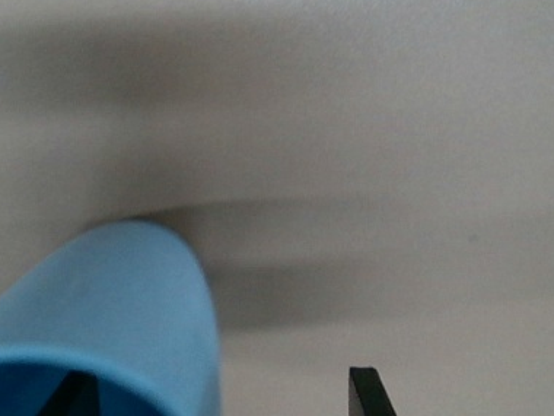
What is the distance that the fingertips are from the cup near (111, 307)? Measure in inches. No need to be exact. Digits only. 2
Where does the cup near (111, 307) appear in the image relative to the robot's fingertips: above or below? above
